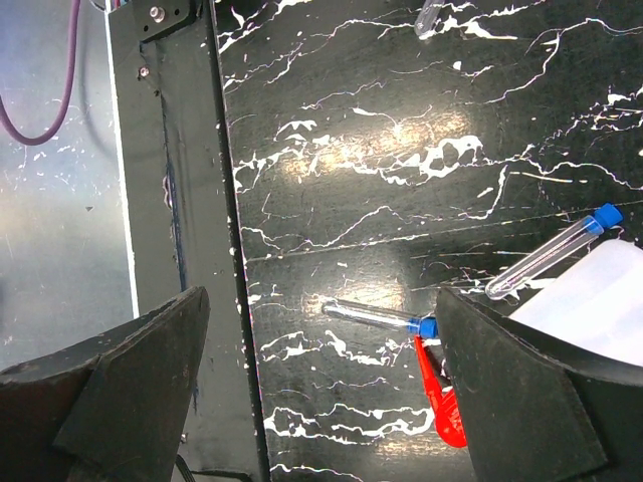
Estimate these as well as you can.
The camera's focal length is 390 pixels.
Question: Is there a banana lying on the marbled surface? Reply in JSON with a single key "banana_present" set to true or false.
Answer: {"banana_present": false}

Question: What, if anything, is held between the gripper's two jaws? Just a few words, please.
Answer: Nothing, they're apart and empty

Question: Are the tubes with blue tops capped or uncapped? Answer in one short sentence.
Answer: The tubes with blue tops are capped.

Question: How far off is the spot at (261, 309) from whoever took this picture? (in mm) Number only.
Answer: 332

